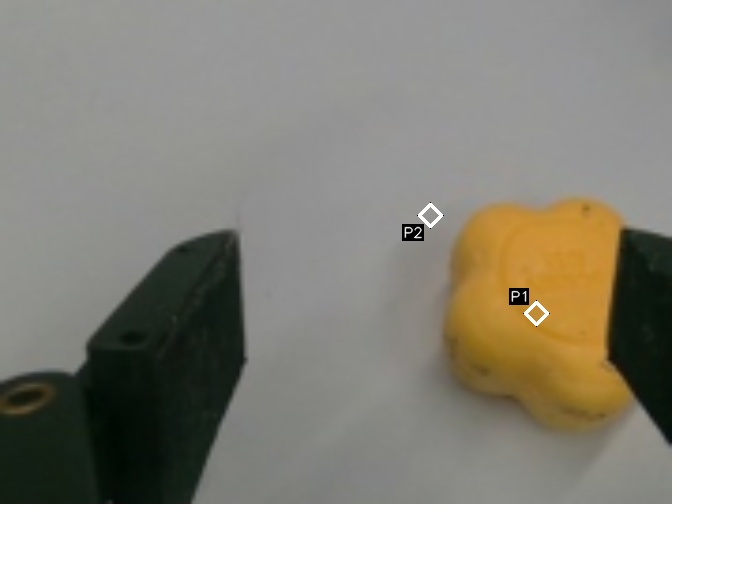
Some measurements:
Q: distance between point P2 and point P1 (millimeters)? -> 67 mm
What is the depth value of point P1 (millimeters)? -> 148 mm
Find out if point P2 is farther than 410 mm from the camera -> no
